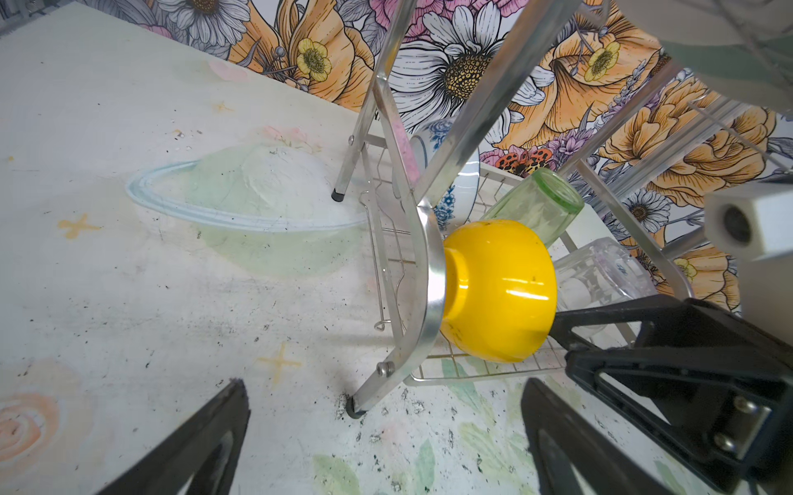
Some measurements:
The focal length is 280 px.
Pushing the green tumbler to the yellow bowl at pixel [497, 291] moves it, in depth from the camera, closer
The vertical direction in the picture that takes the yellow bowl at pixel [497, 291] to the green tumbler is up.
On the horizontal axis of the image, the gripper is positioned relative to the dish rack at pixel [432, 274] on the left.
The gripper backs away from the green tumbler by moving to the left.
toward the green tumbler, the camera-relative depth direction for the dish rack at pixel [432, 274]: farther
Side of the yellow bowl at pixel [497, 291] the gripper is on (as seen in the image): left
